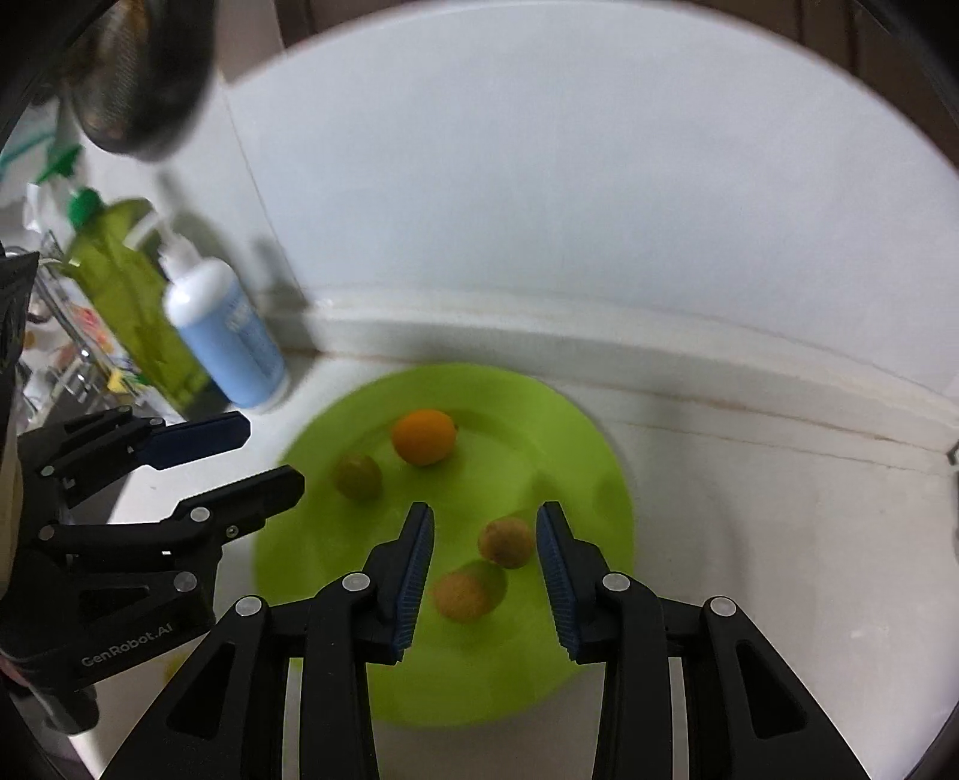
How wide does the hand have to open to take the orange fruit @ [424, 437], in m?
0.037

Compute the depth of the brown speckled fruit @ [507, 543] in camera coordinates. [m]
0.167

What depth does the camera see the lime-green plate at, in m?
0.219

